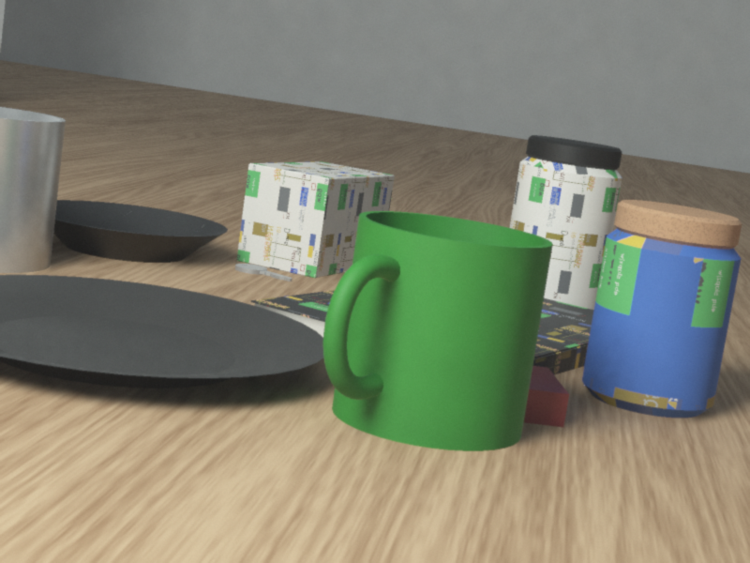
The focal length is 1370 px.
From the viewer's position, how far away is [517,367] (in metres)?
0.61

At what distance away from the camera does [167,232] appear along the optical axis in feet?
3.37

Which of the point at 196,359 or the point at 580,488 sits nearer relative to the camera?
the point at 580,488

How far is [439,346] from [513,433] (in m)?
0.06

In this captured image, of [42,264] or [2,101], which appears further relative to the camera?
[2,101]

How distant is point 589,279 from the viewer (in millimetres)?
962

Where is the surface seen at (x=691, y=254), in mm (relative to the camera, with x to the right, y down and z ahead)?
(160, -14, 696)

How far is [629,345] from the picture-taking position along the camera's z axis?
0.71m

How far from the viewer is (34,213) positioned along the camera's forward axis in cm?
84.8

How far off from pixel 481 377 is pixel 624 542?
0.11 meters

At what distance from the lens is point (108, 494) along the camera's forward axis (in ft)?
1.57

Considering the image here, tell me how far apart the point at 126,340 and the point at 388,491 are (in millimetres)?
218

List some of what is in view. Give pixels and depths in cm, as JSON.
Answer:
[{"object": "plate", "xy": [143, 333], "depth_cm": 71.6}, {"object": "mug", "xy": [436, 330], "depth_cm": 58.7}]

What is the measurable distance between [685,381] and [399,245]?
20.2cm

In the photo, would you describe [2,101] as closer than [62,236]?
No

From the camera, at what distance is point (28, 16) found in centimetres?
372.1

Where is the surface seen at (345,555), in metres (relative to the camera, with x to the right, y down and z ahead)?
(-0.010, 0.091, 0.455)

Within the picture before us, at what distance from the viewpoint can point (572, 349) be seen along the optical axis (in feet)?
2.60
